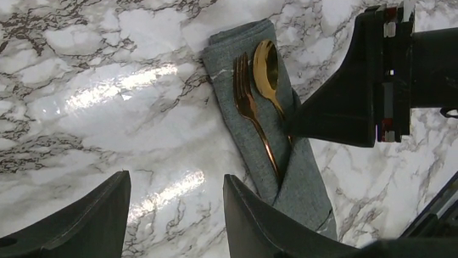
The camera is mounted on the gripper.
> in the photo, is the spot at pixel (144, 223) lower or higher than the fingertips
Lower
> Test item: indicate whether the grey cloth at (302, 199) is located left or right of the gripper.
Right
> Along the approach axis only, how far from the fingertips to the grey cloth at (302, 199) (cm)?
8.6 cm
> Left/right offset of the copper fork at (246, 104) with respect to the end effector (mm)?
Right by 59 mm
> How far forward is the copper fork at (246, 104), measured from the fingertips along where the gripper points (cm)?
14.0 cm
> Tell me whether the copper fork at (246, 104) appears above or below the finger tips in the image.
Above
